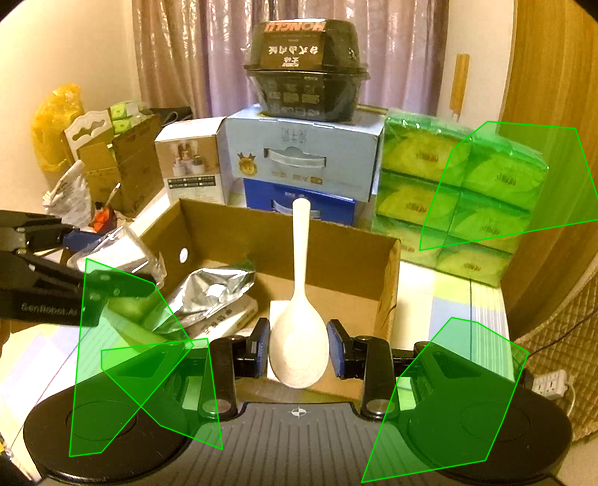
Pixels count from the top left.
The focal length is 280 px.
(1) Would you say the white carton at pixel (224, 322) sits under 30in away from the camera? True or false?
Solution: True.
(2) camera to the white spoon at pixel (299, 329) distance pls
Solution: 5.5in.
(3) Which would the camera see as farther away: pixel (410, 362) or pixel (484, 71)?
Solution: Pixel (484, 71).
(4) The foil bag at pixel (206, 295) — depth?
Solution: 14.5in.
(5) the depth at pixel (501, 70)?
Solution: 14.9in.
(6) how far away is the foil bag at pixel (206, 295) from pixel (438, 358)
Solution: 13.2in.
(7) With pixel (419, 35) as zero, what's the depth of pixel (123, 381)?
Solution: -31.8in.
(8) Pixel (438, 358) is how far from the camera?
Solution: 3.1in.
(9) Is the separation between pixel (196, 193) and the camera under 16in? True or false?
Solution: False.
